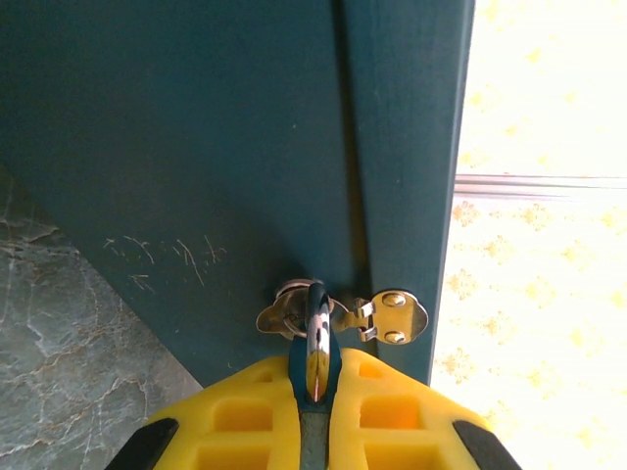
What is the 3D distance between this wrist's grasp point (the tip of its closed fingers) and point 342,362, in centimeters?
1.2

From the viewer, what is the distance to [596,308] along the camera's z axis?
24.07 inches

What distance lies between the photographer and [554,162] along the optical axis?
25.97 inches

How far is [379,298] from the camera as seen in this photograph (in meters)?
0.091

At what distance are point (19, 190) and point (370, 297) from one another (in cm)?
9.1

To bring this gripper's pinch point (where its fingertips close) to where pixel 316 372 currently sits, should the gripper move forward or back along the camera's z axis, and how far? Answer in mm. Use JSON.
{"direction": "back", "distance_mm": 19}

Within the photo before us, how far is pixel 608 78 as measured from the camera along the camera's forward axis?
1.657ft

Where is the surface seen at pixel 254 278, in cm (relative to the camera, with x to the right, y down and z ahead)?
(-1.4, 1.1, 9.9)

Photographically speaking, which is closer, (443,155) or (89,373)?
(443,155)

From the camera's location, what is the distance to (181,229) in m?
0.090

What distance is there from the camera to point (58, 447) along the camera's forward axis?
11.2cm

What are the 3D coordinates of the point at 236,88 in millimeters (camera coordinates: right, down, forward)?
(-12, -24, 62)

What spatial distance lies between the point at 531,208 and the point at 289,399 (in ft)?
2.513

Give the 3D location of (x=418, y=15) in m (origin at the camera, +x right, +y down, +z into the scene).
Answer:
(0.014, -0.028, 0.048)

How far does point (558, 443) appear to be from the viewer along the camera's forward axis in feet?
1.803

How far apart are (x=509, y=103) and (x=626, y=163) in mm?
241

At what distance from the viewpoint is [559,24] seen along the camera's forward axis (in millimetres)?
457

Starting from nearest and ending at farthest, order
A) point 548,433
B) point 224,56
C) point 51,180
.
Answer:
point 224,56, point 51,180, point 548,433

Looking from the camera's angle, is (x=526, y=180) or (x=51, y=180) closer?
(x=51, y=180)

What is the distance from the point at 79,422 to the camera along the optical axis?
4.65 inches

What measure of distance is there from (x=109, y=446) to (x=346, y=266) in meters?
0.109

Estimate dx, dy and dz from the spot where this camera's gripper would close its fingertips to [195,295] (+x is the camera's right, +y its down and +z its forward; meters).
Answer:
(-0.034, -0.018, 0.017)

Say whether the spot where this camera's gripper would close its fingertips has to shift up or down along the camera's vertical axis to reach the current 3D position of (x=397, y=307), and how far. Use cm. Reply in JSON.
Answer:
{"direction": "up", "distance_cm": 1.7}

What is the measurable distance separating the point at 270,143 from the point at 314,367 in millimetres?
43

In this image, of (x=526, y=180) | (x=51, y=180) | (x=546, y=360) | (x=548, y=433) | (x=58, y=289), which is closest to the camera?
(x=51, y=180)

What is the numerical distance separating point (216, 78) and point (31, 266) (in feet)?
0.254

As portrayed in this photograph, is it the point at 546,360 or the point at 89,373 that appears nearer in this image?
the point at 89,373
